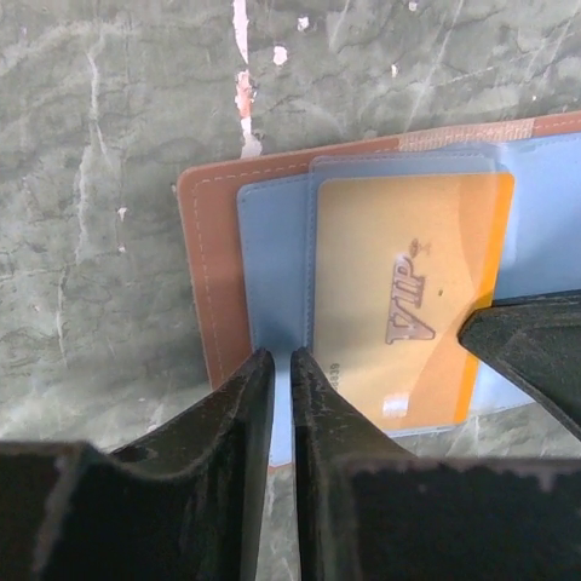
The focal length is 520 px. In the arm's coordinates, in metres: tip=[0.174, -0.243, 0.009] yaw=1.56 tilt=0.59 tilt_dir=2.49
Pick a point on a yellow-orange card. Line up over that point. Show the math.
Yellow-orange card: pixel (409, 236)
Going straight down, the gripper lands at: (271, 343)
Offset right in the picture ≈ 0.036 m
Offset up in the picture ≈ 0.032 m
Picture right, in the arm's axes = (cos(yaw), sin(yaw)) = (cos(1.56), sin(1.56)) = (0.011, 1.000)
Picture up, in the arm's axes = (-sin(yaw), cos(yaw)) = (-1.000, 0.011)
Move = offset right * picture right + offset up * picture up = 0.036 * (0.011, 1.000) + 0.032 * (-1.000, 0.011) = (-0.032, 0.036) m
New position = tip + move = (0.174, -0.243) + (-0.032, 0.036) = (0.142, -0.207) m
Length of the move = sqrt((-0.032)^2 + 0.036^2) = 0.048 m
Lined up before the move (within 0.02 m)? 0.048 >= 0.02, so no
